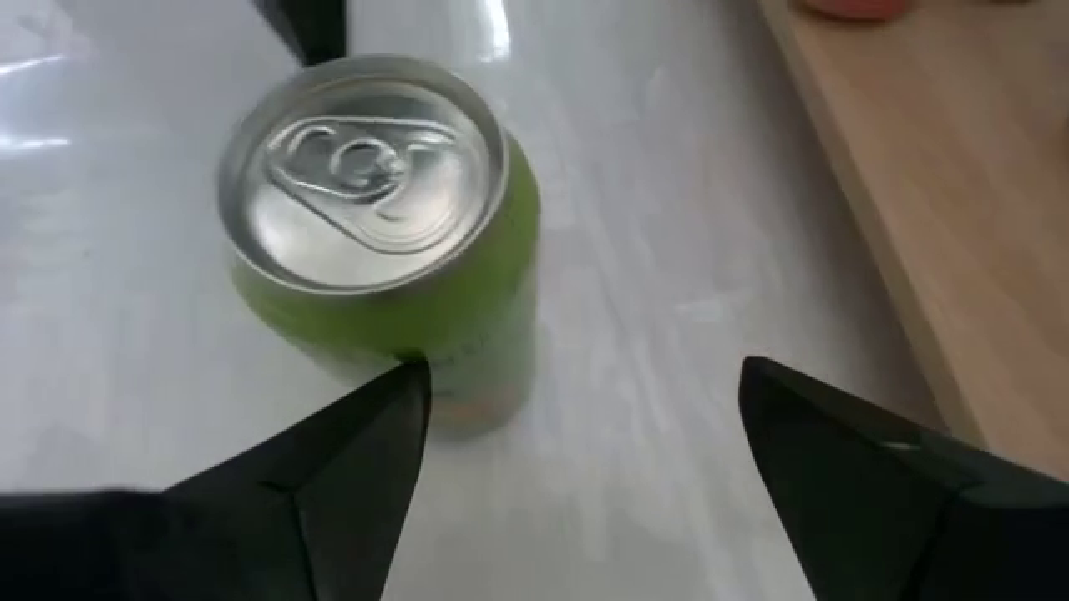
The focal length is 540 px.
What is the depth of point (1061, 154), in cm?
20.1
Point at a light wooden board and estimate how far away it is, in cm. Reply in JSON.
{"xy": [937, 85], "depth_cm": 21.4}
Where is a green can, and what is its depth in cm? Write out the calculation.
Position in the image: (379, 191)
Opposite edges: (372, 360), (383, 55)
Size in the image = √((383 − 372)² + (360 − 55)²) = 305 px
Actual size ≈ 6.2 cm
Distance from the camera = focal length × actual size ÷ size in the image = 540 × 6.2 ÷ 305 = 11.0 cm
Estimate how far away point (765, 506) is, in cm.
19.5
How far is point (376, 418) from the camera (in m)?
0.08
